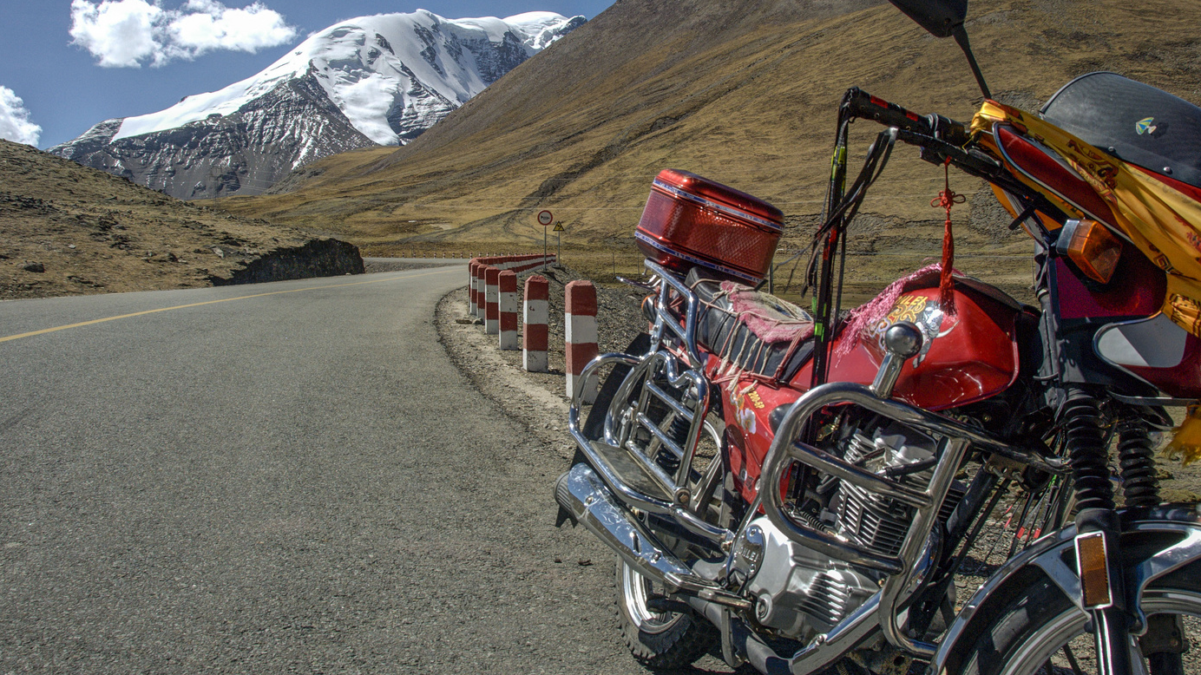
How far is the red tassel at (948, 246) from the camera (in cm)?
208.6
